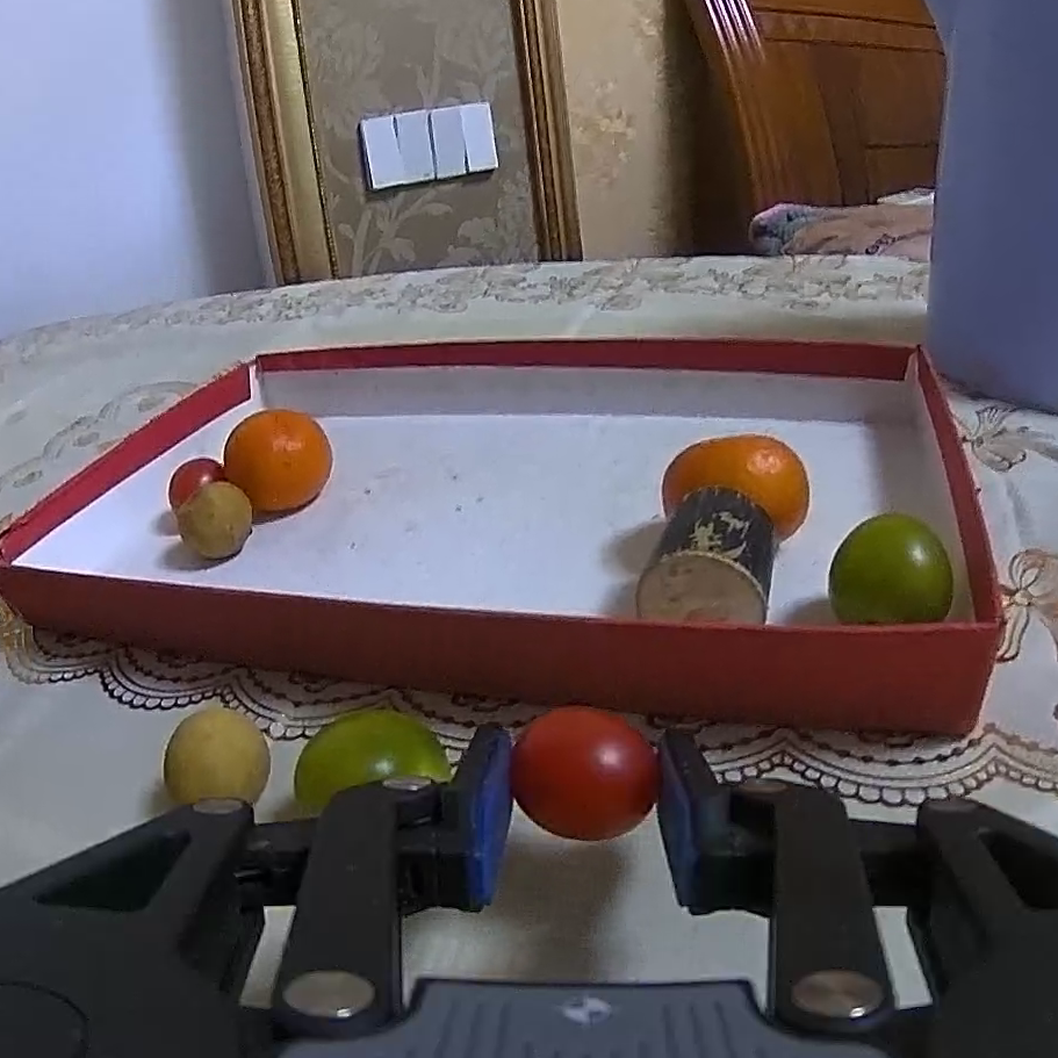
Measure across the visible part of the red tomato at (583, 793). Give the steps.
True size ≈ 2.2 cm
Endpoints: (579, 841), (593, 707)
Size in pixels = √((593 - 579)² + (841 - 707)²) = 135 px
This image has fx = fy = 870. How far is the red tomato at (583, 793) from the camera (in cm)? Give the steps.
Distance = focal length × true size / size in pixels = 870 × 2.2 / 135 = 14.2 cm
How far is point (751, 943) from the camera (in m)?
0.15
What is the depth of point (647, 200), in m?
1.23
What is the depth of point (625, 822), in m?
0.13
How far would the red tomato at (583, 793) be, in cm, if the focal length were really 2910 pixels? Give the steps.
Distance = focal length × true size / size in pixels = 2910 × 2.2 / 135 = 47.4 cm
